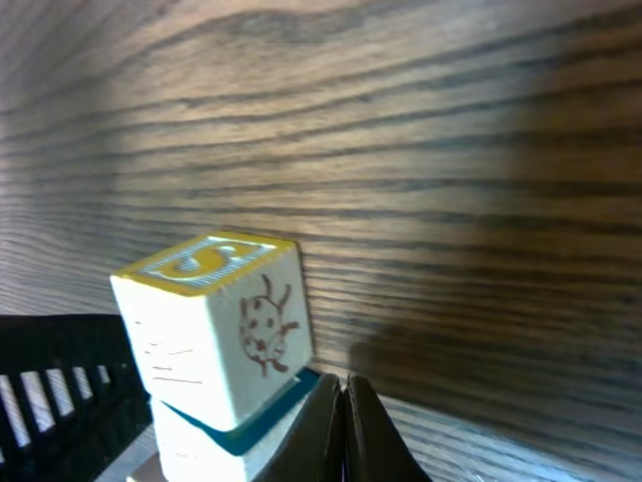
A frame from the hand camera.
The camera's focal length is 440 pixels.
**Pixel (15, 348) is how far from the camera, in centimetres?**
The camera is 9 cm from pixel (15, 348).

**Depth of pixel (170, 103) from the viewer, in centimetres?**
It's about 11 cm away.

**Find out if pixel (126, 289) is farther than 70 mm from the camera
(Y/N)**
Y.

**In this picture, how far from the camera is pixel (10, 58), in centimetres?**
Its depth is about 15 cm.

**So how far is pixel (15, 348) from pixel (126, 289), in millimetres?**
26 mm or so.

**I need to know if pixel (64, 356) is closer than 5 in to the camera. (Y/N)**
Y.

